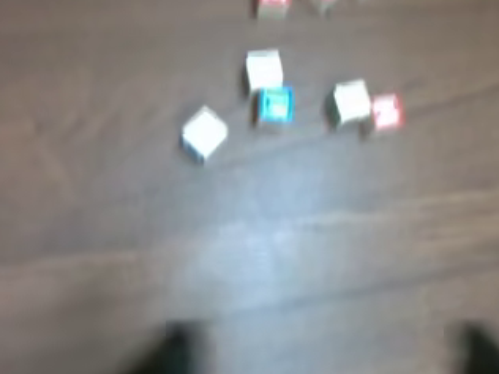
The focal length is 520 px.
[request] If this photo were printed as a transparency, would the whitish block located at (351, 95) appear on the left or right when viewed face-up?
[reply] right
[request] After the whitish block located at (351, 95) and the small pale block located at (207, 131) trade places, the small pale block located at (207, 131) ends up on which side of where it started in the image, right or left?
[reply] right
